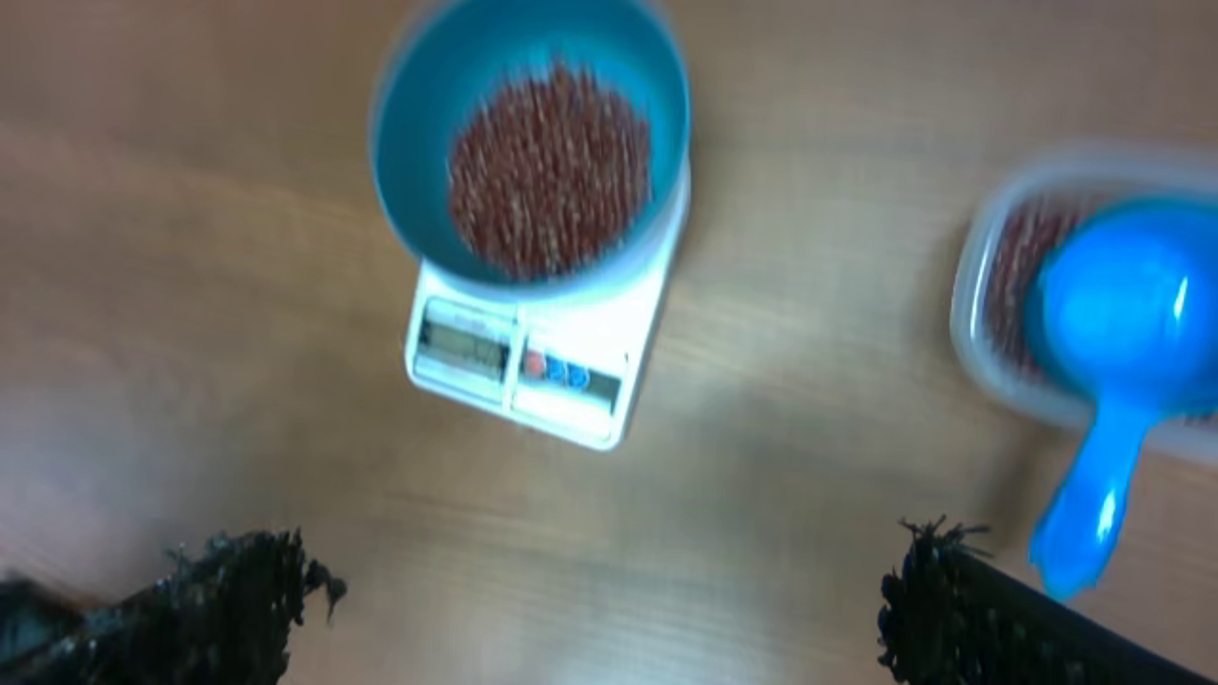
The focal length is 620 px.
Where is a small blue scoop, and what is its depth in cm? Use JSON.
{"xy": [1123, 301], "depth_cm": 29.4}
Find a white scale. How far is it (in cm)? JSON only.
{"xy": [539, 360], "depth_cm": 38.6}
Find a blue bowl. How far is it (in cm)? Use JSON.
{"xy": [488, 44], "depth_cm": 34.6}
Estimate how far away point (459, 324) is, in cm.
40.0
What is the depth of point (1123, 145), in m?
0.328
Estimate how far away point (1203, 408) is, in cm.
25.7
